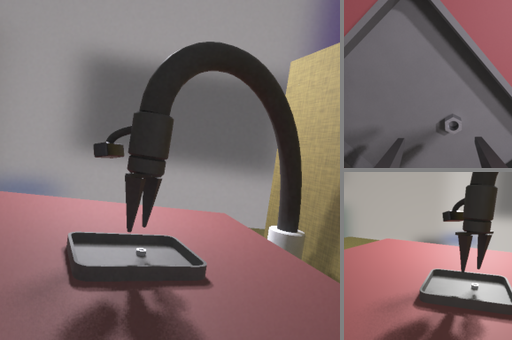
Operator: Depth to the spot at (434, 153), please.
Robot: 17.7 centimeters
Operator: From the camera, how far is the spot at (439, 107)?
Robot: 16.4 centimeters
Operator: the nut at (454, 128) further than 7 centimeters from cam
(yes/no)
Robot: Yes
